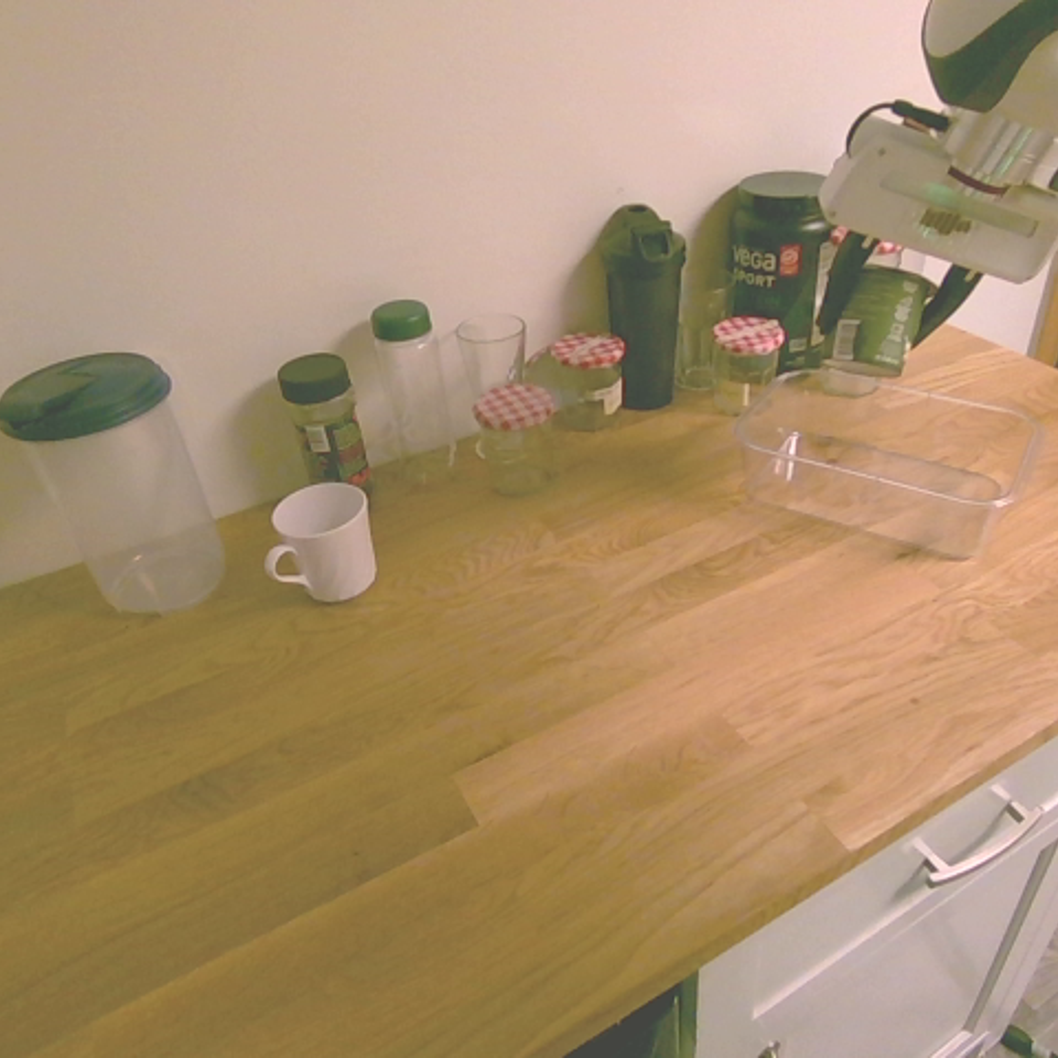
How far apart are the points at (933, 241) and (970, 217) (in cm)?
3.1
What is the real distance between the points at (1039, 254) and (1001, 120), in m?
0.137
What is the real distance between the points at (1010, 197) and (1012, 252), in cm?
5.0
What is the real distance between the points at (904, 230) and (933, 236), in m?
0.025
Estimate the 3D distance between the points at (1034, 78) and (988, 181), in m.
0.156
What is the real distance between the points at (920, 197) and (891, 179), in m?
0.028
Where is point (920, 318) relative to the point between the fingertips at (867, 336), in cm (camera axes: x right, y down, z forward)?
4.3, -1.3, -1.4
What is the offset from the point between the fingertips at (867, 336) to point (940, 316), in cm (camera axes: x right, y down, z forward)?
5.4, -1.1, -2.8
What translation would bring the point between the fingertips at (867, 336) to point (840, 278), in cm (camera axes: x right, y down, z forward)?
-3.6, -4.1, -3.9
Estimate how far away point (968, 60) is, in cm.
50.3
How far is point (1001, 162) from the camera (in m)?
0.628
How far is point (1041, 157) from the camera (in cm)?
62.9
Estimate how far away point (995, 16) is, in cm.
48.0
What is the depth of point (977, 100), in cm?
52.6
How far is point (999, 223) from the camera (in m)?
0.688
